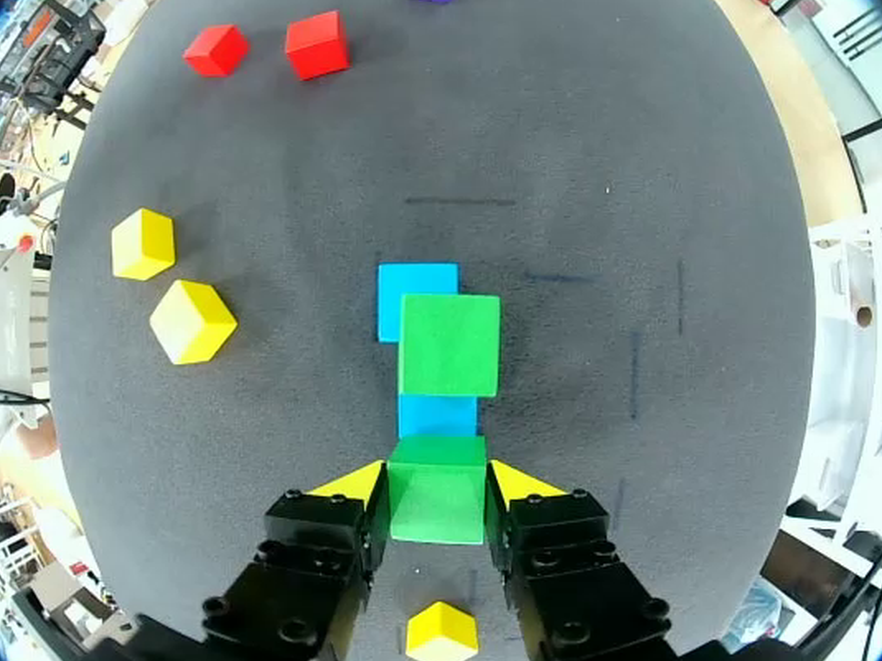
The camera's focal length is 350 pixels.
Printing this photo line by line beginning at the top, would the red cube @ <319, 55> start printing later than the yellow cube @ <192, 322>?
No

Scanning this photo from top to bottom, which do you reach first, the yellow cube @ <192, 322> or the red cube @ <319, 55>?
The red cube

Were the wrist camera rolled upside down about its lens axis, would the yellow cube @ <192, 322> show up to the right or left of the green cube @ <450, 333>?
Right

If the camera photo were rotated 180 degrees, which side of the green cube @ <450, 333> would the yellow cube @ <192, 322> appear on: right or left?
Right

